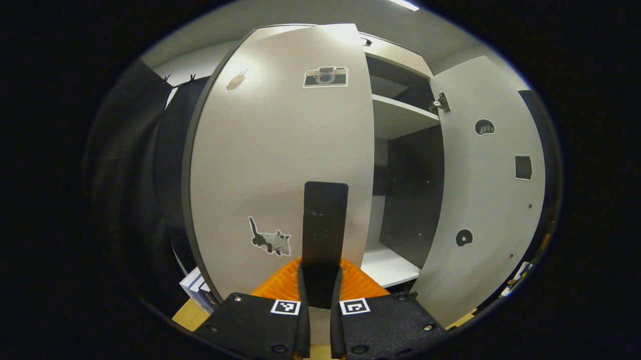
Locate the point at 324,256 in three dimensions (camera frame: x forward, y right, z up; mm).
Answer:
(115, 4, -67)

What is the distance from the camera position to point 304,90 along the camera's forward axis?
157 millimetres

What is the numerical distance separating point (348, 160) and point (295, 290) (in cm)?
13.5

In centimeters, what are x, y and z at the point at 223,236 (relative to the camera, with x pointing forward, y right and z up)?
(15.9, -11.5, -7.4)

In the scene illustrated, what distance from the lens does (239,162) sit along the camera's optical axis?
15.7 cm

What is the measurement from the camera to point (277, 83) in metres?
0.16

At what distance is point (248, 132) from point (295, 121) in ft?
0.18

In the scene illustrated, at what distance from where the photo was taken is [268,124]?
0.16 m

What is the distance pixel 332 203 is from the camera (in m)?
0.12

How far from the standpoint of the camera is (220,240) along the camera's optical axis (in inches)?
6.27

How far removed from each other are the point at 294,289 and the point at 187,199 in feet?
0.59

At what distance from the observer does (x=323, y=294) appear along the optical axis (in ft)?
0.34

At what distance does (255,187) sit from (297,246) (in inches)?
3.28

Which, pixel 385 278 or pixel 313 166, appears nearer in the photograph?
pixel 313 166

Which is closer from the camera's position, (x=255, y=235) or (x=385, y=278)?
(x=255, y=235)

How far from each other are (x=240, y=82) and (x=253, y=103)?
0.06 meters

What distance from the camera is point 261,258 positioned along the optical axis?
0.16m

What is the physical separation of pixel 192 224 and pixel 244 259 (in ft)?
0.29

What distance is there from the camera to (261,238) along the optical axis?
15.8cm

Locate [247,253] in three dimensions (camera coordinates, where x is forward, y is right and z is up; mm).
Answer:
(159, -84, -95)
